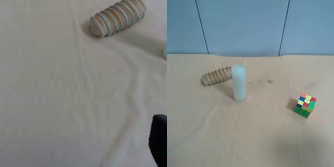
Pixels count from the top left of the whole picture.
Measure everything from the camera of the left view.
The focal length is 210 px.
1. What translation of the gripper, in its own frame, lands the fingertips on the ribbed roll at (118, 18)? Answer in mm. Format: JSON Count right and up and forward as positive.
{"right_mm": 136, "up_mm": 18, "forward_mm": 389}
